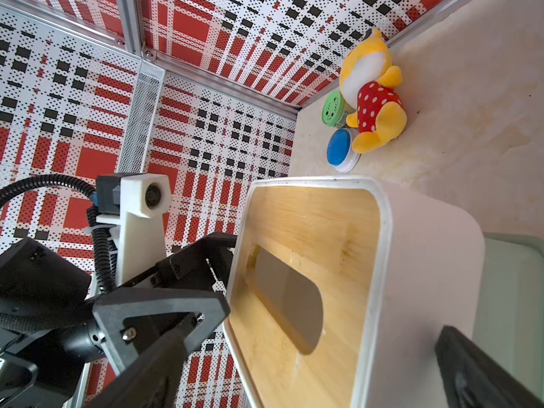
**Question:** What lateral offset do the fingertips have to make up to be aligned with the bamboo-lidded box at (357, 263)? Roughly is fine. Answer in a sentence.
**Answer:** My estimate is 19 mm to the right.

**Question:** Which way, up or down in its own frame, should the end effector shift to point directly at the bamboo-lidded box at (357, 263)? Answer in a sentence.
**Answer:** It's up.

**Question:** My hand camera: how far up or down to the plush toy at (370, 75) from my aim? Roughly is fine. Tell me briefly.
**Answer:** Just 68 mm up.

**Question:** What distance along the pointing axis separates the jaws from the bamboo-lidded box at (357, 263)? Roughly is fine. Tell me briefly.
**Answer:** Roughly 15 mm ahead of the tips.

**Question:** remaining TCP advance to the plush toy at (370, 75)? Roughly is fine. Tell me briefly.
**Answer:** 407 mm.

